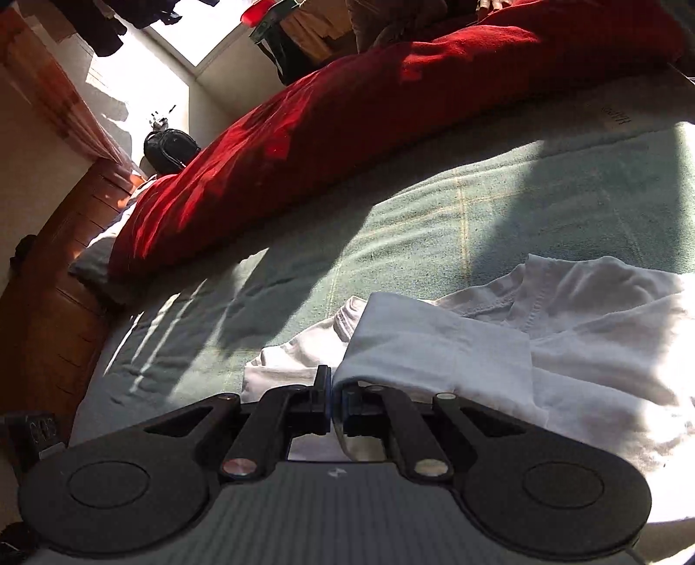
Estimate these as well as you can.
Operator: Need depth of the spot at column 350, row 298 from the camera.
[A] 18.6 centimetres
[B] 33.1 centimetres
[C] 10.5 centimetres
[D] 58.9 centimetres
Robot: B
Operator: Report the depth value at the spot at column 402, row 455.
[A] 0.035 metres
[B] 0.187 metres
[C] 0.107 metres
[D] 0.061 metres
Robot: D
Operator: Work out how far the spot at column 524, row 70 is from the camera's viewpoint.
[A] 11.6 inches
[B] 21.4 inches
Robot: A
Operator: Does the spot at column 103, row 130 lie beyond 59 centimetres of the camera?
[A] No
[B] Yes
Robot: B
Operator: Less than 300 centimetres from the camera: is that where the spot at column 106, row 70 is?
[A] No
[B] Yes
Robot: B
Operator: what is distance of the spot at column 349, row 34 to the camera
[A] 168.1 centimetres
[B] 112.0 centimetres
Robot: B
